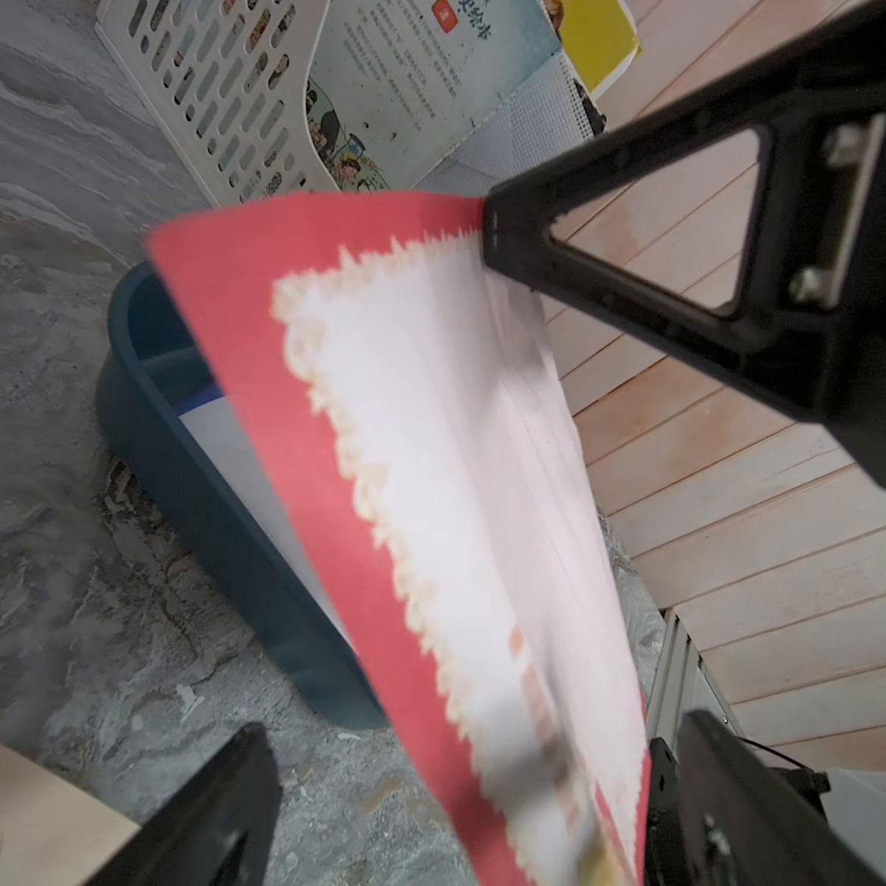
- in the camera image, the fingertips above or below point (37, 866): Above.
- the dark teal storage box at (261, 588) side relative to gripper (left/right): Left.
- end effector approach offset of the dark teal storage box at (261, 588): 10.2 cm.
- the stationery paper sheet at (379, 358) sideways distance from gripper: 1.3 cm left.
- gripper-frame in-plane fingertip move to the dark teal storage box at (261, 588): 9.2 cm left, 5.6 cm down.
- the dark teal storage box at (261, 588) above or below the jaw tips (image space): Above.
